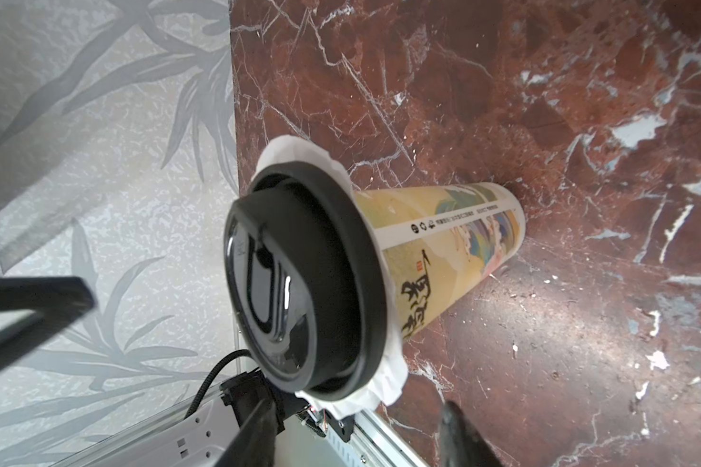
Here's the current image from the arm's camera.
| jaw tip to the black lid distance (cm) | 4 |
